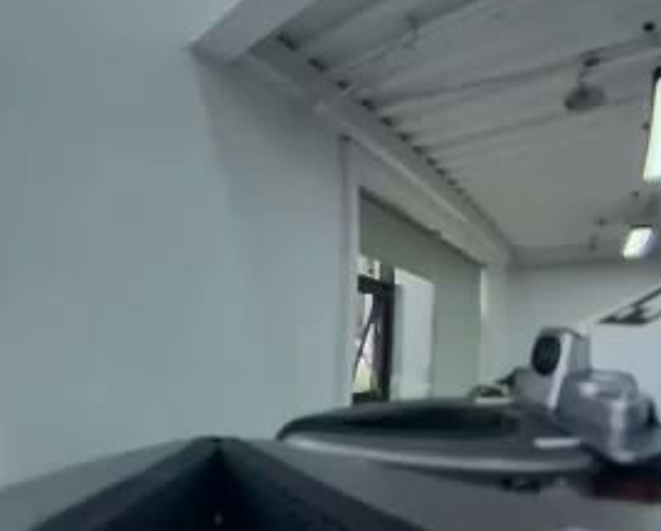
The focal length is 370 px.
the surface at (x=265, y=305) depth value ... 171.1 centimetres
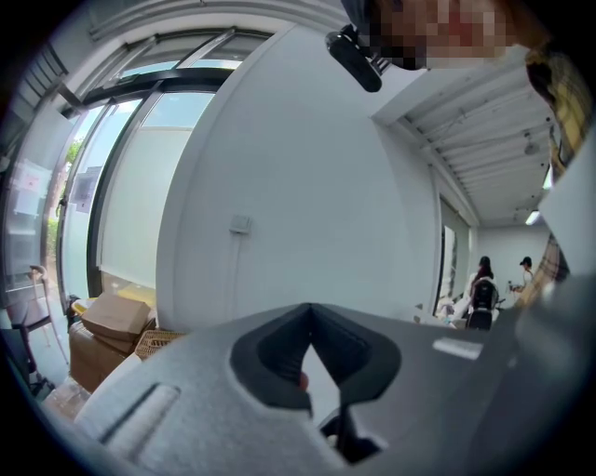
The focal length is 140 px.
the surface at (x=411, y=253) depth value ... 110.3 centimetres
